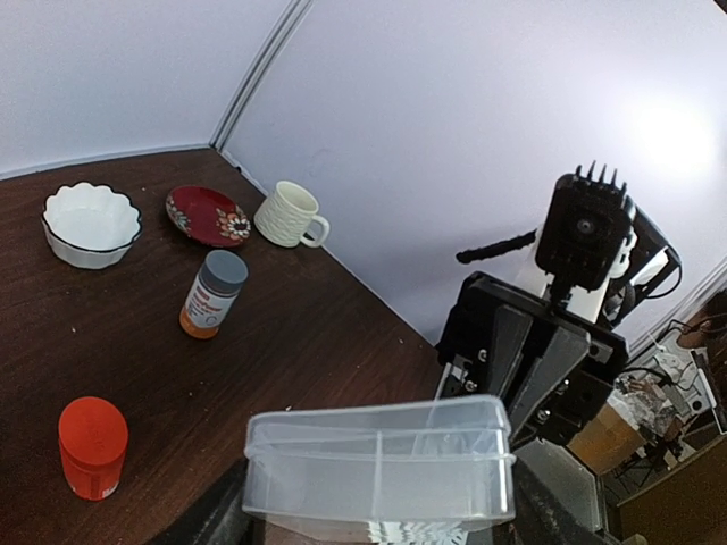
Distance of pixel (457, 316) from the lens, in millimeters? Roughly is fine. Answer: I'd estimate 209 millimeters.
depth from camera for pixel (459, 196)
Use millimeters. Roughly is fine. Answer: About 706 millimeters.
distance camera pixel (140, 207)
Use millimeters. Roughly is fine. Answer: About 518 millimeters.
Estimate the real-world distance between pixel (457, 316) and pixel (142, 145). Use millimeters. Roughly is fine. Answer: Roughly 712 millimeters in a straight line.
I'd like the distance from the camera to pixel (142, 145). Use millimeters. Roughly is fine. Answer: Around 625 millimeters.
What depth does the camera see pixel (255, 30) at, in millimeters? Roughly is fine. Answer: About 648 millimeters.
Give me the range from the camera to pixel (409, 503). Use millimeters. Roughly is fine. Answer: The camera is 70 millimeters from pixel (409, 503).
